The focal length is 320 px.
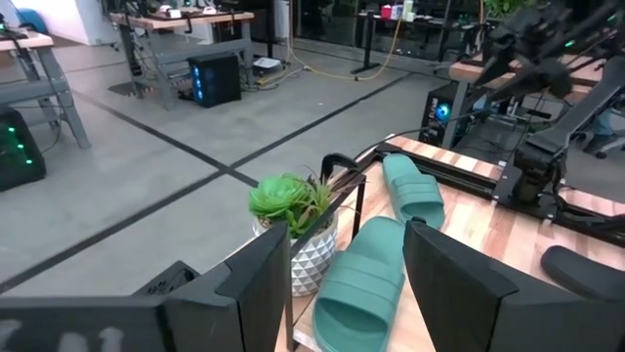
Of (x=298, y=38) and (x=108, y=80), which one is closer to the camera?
(x=108, y=80)

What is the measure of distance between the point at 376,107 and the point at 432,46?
1.733 meters

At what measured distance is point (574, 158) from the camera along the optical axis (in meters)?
2.815

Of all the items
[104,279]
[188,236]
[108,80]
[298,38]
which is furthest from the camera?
[298,38]

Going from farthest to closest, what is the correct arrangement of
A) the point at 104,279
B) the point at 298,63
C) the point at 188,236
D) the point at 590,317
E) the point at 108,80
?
the point at 298,63 → the point at 108,80 → the point at 188,236 → the point at 104,279 → the point at 590,317

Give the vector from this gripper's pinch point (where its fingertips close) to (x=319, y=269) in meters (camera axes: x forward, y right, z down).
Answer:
(0.374, -0.004, 0.119)

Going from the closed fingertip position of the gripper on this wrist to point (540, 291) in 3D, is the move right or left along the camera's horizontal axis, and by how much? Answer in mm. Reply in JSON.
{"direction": "right", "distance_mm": 32}

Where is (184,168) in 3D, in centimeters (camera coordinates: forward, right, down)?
(245.1, -102.5, -8.2)

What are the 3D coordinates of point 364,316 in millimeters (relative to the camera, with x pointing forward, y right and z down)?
(392, 61, 170)

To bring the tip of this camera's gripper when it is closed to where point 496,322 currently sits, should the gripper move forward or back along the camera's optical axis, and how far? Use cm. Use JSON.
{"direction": "back", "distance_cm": 5.1}

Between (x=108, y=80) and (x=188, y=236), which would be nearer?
(x=188, y=236)

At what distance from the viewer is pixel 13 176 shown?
2144mm

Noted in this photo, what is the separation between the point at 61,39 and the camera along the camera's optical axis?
5.937 metres

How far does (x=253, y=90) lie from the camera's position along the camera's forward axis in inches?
158.25

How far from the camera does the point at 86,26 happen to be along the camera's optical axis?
5378 mm

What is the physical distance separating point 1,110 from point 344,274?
2720 millimetres

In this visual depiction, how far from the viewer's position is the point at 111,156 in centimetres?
256.2

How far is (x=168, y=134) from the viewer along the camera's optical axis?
2.936 meters

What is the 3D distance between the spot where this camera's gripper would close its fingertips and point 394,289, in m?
0.326

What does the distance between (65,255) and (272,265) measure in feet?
6.939

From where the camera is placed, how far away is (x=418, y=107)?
374.5 cm

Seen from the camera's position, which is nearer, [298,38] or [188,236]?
[188,236]

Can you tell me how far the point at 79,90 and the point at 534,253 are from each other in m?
4.755

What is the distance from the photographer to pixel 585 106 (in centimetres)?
62.8

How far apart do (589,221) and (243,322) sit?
836 millimetres

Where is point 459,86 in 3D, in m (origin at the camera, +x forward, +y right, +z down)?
(1.948, 0.888, -0.573)

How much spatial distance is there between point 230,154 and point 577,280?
2.465 metres
